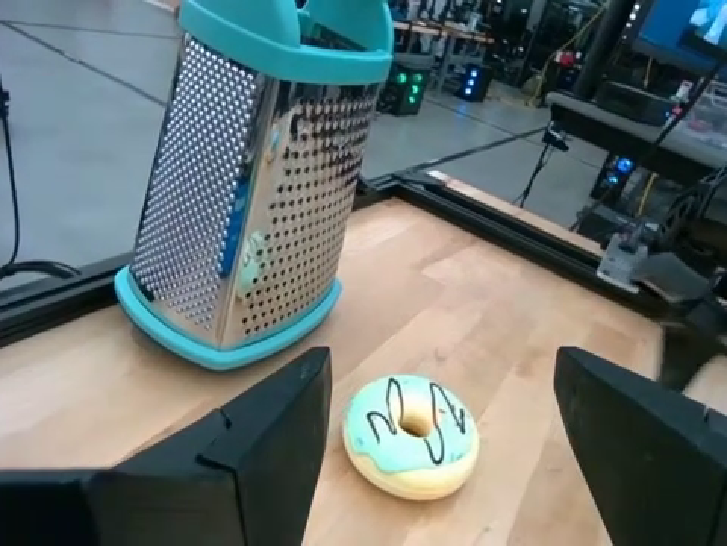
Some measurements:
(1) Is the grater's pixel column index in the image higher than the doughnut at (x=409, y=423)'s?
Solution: no
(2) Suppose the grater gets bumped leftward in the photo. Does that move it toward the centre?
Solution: no
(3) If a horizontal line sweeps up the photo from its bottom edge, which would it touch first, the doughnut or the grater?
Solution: the doughnut
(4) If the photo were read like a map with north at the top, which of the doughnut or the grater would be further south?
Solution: the doughnut
